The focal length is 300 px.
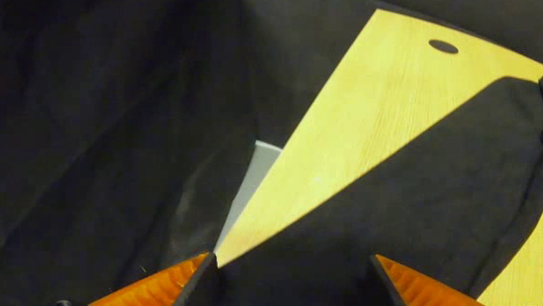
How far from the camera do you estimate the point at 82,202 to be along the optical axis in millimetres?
391

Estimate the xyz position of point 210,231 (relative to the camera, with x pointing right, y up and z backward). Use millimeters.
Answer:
(-194, -276, -863)

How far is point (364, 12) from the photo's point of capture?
62.6cm

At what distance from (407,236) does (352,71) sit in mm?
211

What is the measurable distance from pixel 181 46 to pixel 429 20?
583mm

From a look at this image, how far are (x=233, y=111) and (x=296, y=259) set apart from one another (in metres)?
0.75

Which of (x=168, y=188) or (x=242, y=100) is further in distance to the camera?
(x=242, y=100)

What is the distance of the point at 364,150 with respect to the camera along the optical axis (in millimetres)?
208

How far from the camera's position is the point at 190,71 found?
0.61 m

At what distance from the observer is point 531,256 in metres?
0.13

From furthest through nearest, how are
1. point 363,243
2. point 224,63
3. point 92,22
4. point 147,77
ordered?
point 224,63 → point 147,77 → point 92,22 → point 363,243

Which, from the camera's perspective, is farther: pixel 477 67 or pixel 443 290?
pixel 477 67

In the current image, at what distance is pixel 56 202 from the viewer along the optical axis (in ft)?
1.11

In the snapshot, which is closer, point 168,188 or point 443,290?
point 443,290

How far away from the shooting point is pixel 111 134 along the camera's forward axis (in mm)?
433

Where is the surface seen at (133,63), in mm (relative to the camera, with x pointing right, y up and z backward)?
(-241, 170, -436)

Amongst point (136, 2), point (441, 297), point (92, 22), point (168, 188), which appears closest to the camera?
point (441, 297)

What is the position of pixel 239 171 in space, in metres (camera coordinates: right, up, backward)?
(-0.111, -0.074, -0.996)

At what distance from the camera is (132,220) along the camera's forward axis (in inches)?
20.33

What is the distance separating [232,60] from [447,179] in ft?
2.31

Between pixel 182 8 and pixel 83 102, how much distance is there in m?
0.30

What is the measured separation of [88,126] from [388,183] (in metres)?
0.42

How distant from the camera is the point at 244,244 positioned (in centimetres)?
15.5
